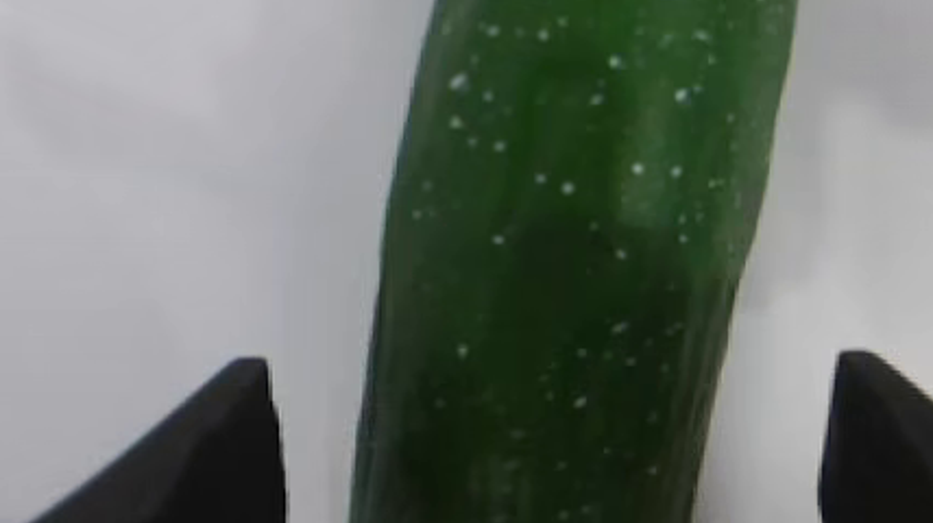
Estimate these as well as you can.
### How far to the left or right of where the gripper is pointing is the cucumber @ (574, 269)?
0.003 m to the right.

### i need the depth for the cucumber @ (574, 269)
Roughly 0.117 m.

